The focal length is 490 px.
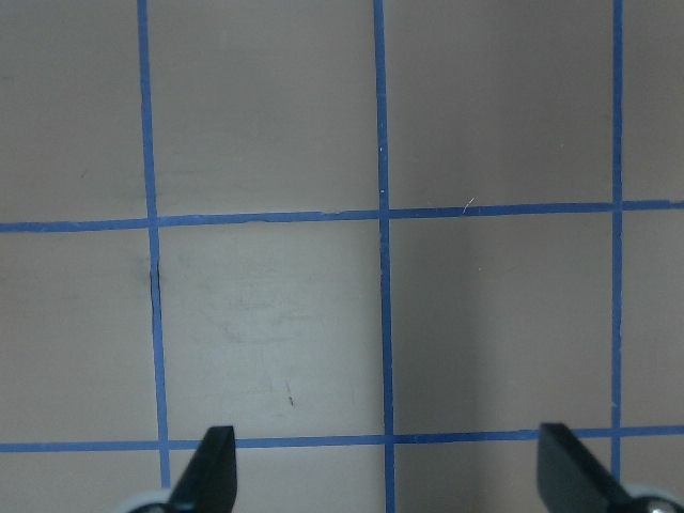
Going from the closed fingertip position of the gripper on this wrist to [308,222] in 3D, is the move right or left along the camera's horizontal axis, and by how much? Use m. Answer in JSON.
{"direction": "left", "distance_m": 0.052}

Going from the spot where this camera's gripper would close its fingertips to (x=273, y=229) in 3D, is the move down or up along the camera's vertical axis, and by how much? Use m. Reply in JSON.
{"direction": "up", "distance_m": 0.086}

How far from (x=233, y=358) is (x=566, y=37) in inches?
18.78

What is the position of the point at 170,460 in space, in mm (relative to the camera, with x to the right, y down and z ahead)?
(-190, 220, 531)

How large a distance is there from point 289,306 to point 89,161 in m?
0.256

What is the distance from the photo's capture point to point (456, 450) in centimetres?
52.6

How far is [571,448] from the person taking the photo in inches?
5.05

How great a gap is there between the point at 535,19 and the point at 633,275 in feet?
0.921

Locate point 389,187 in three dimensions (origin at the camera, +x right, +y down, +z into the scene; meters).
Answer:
(0.044, -0.071, 0.511)

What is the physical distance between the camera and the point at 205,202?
51.4 cm

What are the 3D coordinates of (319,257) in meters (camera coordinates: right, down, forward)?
(-0.029, 0.001, 0.516)

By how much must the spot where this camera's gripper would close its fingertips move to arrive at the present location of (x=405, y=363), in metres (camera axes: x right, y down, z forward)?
(0.050, 0.056, 0.361)

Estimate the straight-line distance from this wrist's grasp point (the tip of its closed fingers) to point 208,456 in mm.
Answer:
59

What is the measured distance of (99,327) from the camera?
52.3 cm

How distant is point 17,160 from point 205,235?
0.211 metres

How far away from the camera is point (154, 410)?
528 mm

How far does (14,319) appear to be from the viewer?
0.523m

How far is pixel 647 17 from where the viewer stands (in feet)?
1.636

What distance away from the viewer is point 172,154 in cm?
51.2

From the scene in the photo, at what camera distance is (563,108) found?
50.5cm

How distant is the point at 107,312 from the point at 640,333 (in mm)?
561

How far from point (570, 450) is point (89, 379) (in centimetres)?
52.6
